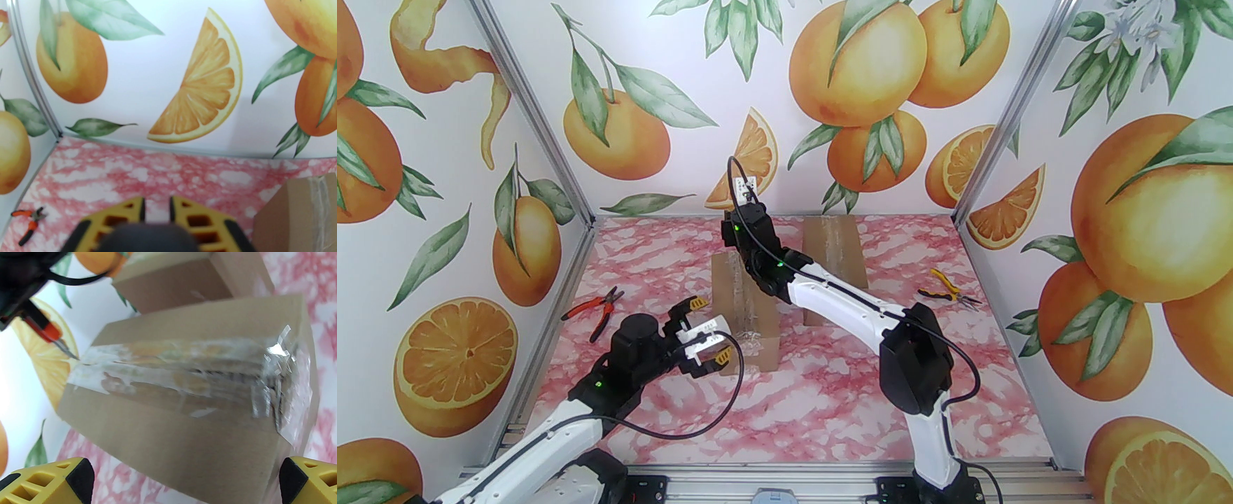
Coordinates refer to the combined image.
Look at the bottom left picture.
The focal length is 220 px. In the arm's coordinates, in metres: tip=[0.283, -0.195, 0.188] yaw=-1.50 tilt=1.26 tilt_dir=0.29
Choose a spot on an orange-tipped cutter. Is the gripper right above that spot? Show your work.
Orange-tipped cutter: at (51, 333)
Where the gripper would land: (196, 473)
Offset right in the image ≈ -0.119 m
Offset up in the image ≈ 0.127 m
Image right, in the arm's axes = (cos(yaw), sin(yaw)) = (cos(-1.50), sin(-1.50)) = (0.071, -0.997)
Image up, in the arm's axes = (-sin(yaw), cos(yaw)) = (0.997, 0.071)
Move = offset right · image right + offset up · image up = -0.119 · (0.071, -0.997) + 0.127 · (0.997, 0.071) = (0.118, 0.128) m
New position = tip + move = (0.283, -0.195) + (0.118, 0.128) = (0.401, -0.067) m
Distance to move = √(0.118² + 0.128²) = 0.174 m
Lined up (within 0.02 m)? 0.174 ≥ 0.02, so no
